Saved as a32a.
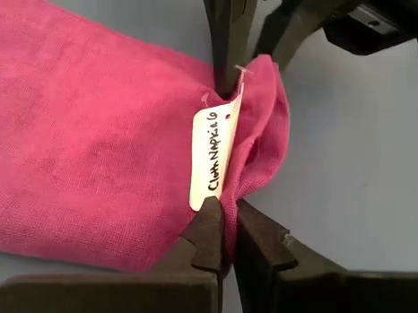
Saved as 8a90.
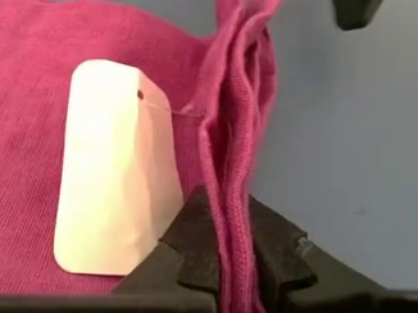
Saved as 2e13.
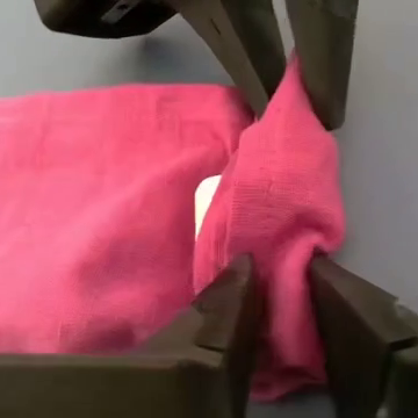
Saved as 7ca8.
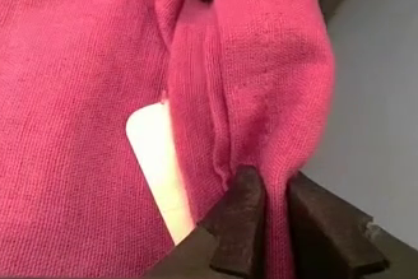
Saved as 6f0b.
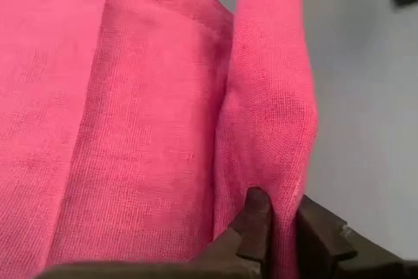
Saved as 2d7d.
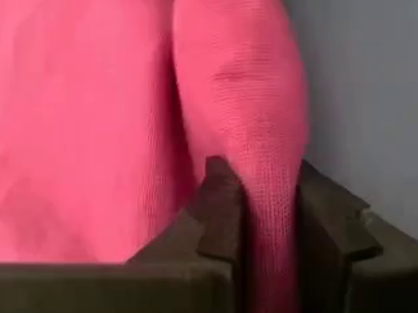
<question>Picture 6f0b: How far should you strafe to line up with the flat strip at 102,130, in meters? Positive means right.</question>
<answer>-0.065</answer>
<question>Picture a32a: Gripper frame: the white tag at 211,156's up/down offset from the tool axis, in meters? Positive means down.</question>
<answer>-0.018</answer>
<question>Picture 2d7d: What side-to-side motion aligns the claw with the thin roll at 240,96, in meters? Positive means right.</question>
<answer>-0.006</answer>
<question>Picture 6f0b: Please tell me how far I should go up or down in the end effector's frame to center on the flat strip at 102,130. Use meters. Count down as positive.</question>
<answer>-0.030</answer>
